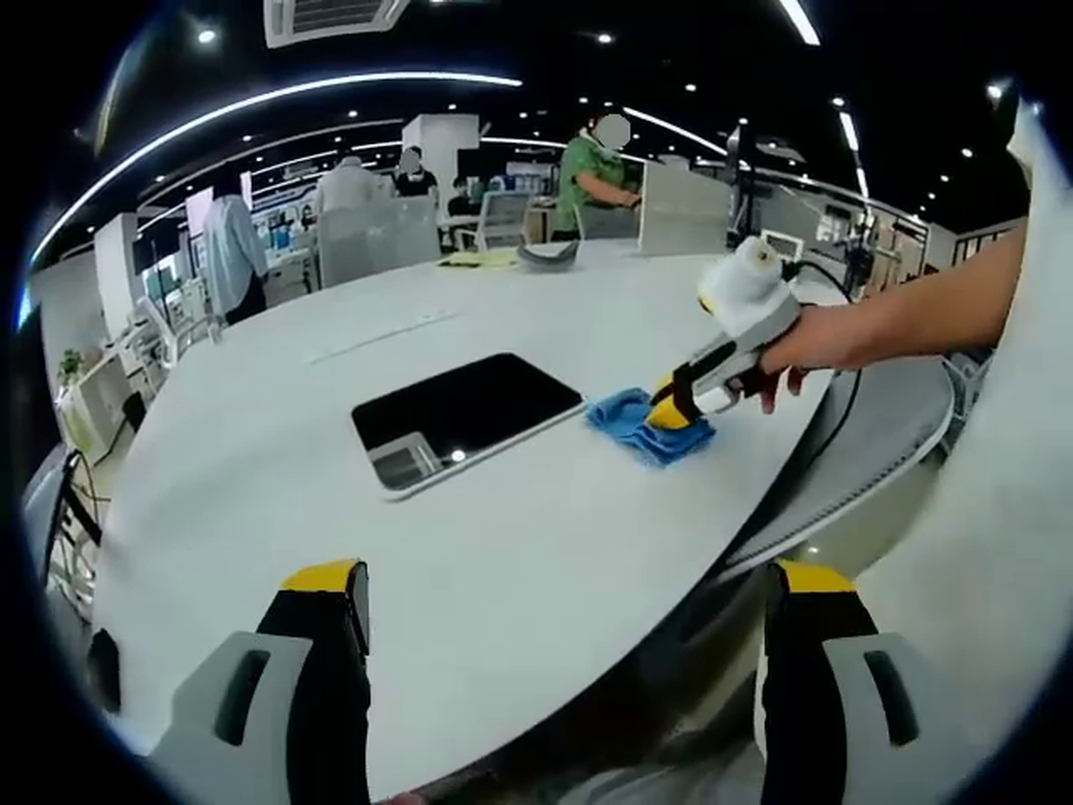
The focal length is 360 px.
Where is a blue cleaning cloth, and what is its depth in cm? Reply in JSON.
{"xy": [624, 411], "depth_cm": 36.6}
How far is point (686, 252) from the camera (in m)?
1.327
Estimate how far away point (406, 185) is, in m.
3.335
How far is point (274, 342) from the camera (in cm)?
58.0
